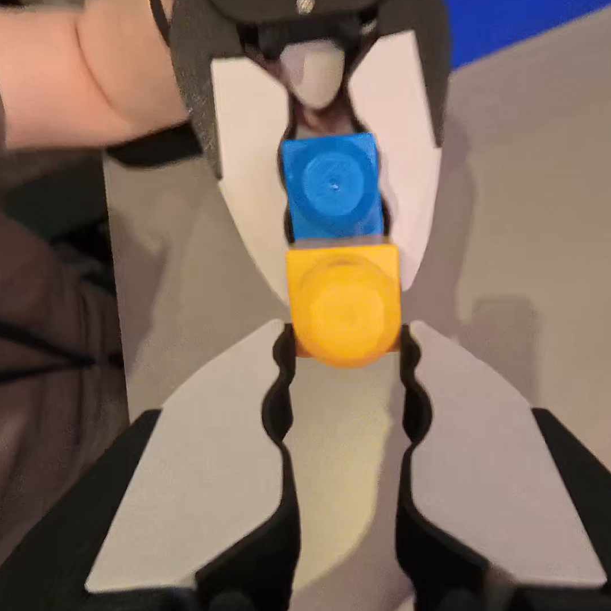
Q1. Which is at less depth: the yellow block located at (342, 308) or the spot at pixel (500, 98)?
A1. That's the yellow block located at (342, 308).

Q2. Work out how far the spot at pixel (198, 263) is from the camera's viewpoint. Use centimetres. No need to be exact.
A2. 45 cm.

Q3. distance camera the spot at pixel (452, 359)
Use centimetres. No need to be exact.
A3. Around 11 cm.

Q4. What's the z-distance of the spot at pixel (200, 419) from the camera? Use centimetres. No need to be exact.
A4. Looks like 9 cm.

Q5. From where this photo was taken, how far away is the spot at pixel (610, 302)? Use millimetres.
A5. Its depth is about 339 mm.

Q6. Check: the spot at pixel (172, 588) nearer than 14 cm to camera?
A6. Yes

